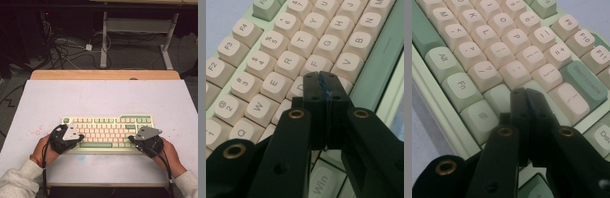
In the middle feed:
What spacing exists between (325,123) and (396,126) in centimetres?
6.4

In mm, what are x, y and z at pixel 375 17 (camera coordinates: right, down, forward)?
(50, -57, 125)

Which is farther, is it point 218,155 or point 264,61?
point 264,61

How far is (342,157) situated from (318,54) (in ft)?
0.229

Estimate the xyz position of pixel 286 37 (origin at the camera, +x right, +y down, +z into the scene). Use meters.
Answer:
(-0.014, -0.045, 0.133)

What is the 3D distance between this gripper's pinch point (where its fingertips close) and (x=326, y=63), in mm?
24

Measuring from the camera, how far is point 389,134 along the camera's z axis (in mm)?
65

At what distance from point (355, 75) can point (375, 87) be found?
0.047ft

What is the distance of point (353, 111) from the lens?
0.258ft

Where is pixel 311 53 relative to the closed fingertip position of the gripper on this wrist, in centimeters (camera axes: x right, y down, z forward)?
(-0.3, -2.9, 2.2)

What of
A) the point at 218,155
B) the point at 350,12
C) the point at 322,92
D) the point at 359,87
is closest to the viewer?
the point at 218,155

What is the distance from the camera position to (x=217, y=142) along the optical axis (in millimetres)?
111

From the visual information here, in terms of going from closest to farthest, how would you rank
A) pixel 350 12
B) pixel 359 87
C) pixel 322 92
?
pixel 322 92 → pixel 359 87 → pixel 350 12

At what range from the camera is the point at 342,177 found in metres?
0.095

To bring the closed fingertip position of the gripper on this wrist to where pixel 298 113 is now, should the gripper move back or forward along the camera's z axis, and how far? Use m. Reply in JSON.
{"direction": "back", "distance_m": 0.028}

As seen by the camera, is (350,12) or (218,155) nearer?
(218,155)

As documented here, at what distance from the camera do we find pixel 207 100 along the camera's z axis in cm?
12.5

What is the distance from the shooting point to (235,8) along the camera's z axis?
0.692ft

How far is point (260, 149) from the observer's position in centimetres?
6.8

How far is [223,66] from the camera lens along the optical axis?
128 mm

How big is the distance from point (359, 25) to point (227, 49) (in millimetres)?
97

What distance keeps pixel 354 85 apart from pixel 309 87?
36 millimetres

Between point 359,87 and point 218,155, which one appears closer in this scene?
point 218,155

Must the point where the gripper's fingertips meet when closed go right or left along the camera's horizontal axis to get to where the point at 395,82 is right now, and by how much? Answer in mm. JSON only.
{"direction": "right", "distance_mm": 50}

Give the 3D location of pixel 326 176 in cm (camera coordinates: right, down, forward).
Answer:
(1.1, 4.1, 9.3)

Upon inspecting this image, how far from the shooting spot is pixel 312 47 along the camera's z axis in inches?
5.10

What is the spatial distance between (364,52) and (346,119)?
0.199 ft
